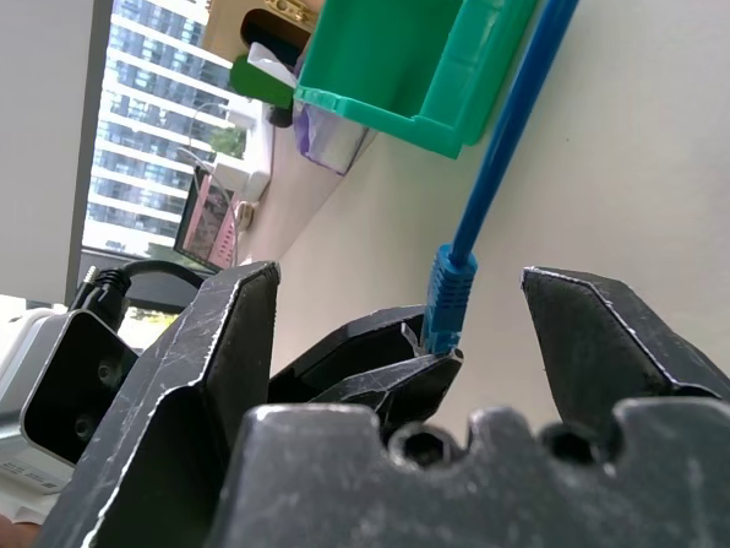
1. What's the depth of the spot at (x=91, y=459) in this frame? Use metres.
The spot at (x=91, y=459) has a depth from the camera of 0.060 m.
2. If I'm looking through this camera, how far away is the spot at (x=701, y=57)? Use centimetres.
Relative to the camera, the spot at (x=701, y=57) sits at a depth of 16.3 cm.
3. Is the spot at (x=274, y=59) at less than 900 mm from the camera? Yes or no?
yes
